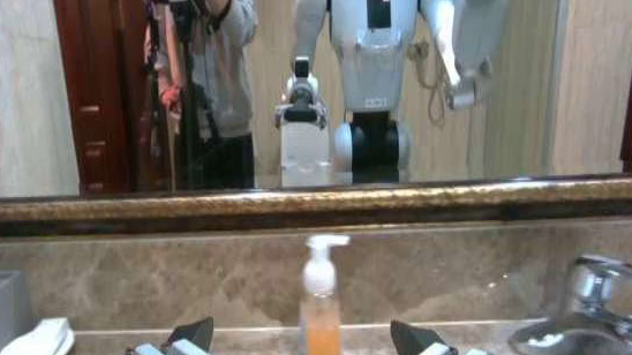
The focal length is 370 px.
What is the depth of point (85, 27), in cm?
144.2
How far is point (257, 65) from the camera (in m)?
2.35
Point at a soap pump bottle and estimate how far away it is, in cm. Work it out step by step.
Location: (318, 310)
Edge pixels: (303, 302), (338, 304)
Span in the image = √((338 - 303)² + (304 - 302)²) = 35 px
Real span ≈ 3.9 cm
Distance = focal length × real span / span in the image = 370 × 3.9 / 35 = 41.2 cm
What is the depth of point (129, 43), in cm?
151.7
